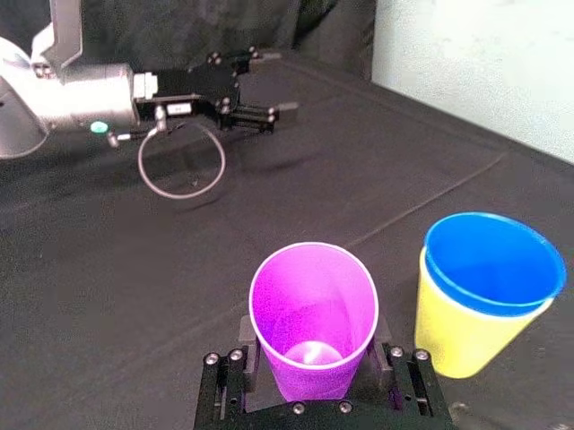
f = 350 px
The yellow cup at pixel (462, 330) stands 9.5 centimeters high.
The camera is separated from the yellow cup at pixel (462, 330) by 17.8 centimeters.
